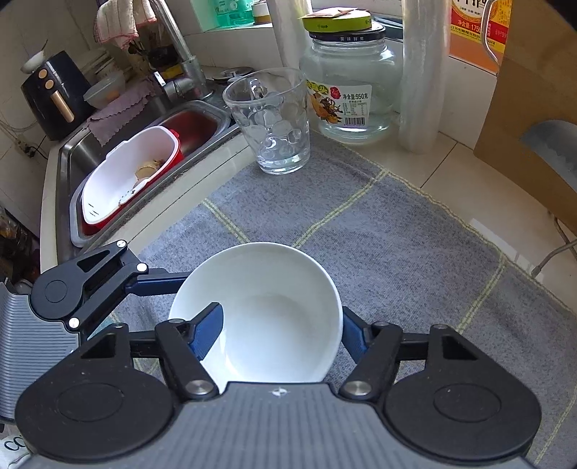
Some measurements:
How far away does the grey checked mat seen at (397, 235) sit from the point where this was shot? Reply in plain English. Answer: The grey checked mat seen at (397, 235) sits 8.5 inches from the camera.
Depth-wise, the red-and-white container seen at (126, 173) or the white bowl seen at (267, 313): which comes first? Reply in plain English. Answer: In this photo, of the red-and-white container seen at (126, 173) and the white bowl seen at (267, 313), the one closer to the camera is the white bowl.
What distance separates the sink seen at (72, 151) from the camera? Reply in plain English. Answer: The estimated depth of the sink seen at (72, 151) from the camera is 23.7 inches.
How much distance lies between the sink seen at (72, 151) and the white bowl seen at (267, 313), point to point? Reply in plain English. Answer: The estimated distance from the white bowl seen at (267, 313) to the sink seen at (72, 151) is 32.4 inches.
